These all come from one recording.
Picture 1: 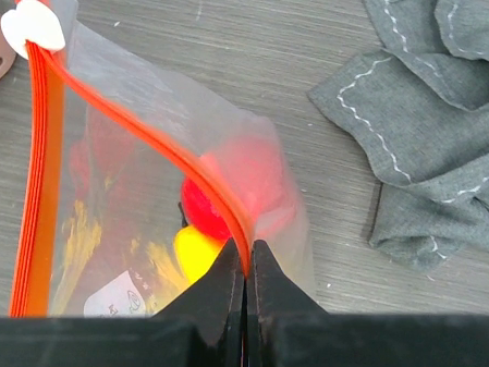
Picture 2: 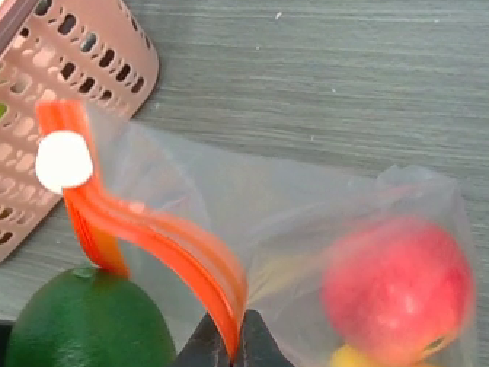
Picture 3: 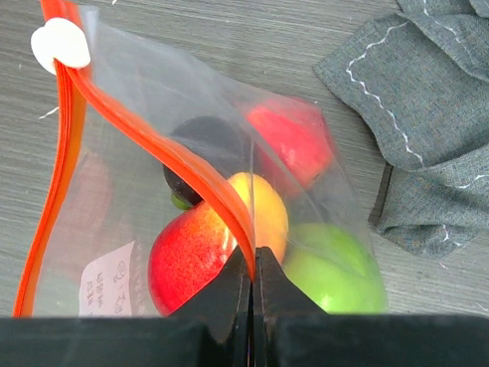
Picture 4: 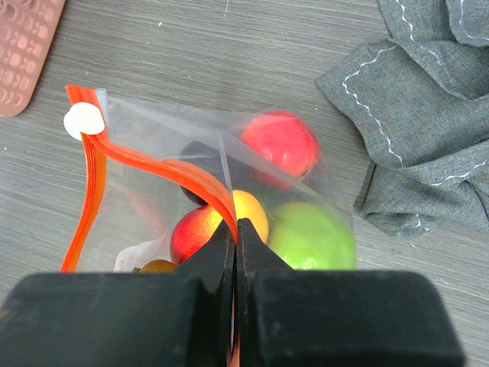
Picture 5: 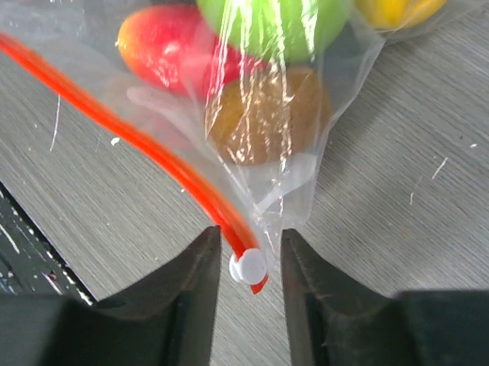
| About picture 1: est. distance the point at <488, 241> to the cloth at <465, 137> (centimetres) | 9 |
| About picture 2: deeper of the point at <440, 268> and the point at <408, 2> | point at <408, 2> |
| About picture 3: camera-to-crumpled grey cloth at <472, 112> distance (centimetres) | 31 |
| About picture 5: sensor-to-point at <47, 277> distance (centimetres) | 34 |
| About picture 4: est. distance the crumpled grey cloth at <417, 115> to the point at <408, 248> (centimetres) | 14 |
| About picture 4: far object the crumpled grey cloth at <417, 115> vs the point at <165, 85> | point at <165, 85> |
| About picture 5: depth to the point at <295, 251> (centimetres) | 12 |
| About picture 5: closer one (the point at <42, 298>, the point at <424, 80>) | point at <42, 298> |
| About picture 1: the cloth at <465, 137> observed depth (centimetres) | 38 |
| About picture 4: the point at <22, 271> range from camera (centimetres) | 40 |
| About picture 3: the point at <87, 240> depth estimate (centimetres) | 38 |
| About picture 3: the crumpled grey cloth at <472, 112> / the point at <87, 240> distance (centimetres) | 36 |
